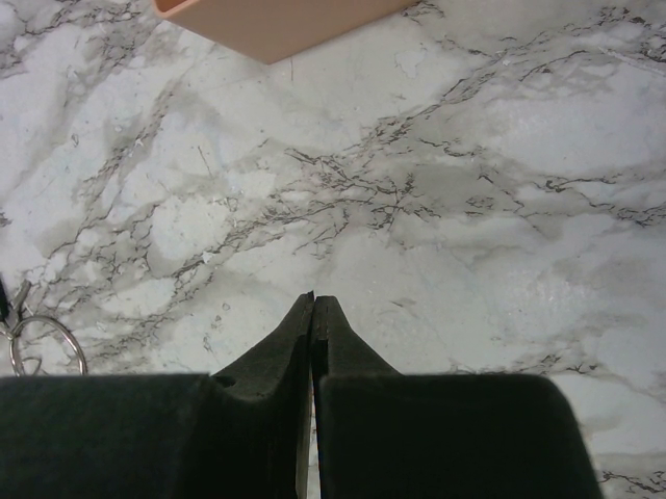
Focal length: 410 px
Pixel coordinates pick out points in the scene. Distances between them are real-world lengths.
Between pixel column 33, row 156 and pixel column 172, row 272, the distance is 146 mm.
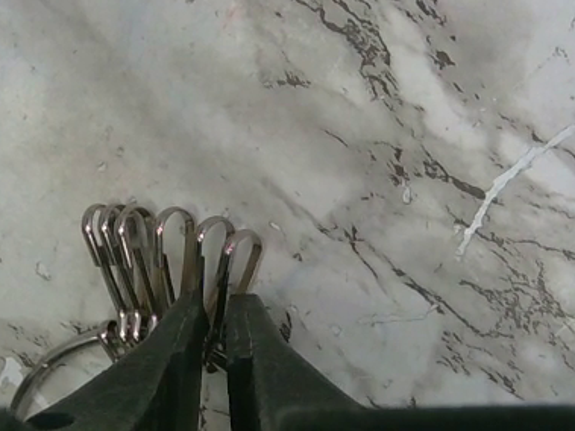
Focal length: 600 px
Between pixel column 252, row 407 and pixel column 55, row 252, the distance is 97 mm.
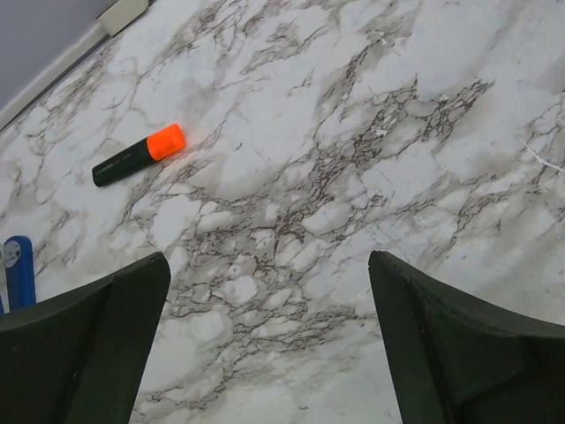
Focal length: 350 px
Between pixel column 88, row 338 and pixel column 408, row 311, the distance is 90 mm.
